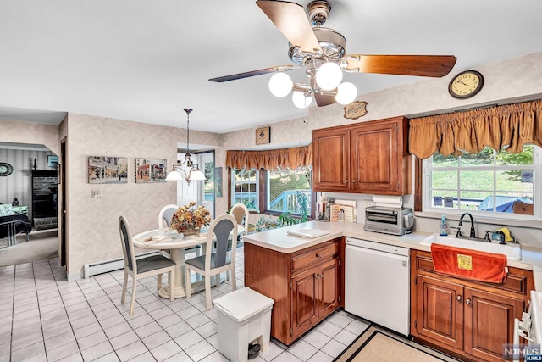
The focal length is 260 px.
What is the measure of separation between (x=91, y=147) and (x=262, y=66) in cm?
315

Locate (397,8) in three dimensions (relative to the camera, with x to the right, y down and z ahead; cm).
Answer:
(71, -96, 144)

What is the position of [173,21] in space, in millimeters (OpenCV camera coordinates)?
(-591, -963, 1562)

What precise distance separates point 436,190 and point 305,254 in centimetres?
169

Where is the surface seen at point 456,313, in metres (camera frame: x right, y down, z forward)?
(1.50, 1.06, 2.08)

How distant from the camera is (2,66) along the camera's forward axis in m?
2.15

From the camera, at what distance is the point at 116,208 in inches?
162

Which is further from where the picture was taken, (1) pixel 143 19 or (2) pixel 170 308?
(2) pixel 170 308

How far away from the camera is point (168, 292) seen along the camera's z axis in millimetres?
3209

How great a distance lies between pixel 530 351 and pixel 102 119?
4.95 m

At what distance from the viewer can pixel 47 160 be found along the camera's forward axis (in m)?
7.63

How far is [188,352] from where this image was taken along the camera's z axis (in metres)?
2.20

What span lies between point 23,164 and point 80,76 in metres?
7.12

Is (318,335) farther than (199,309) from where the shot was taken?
No

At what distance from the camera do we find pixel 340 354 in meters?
2.16

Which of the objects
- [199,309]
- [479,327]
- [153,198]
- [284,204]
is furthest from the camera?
[284,204]

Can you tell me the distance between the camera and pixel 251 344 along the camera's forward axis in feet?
7.23

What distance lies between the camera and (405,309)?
7.64 ft

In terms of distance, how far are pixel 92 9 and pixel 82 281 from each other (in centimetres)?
371

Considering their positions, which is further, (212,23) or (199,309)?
(199,309)

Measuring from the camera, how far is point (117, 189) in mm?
4137

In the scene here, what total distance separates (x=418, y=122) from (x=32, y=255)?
22.6 feet

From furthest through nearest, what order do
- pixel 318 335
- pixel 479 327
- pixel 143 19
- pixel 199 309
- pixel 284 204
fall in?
pixel 284 204, pixel 199 309, pixel 318 335, pixel 479 327, pixel 143 19
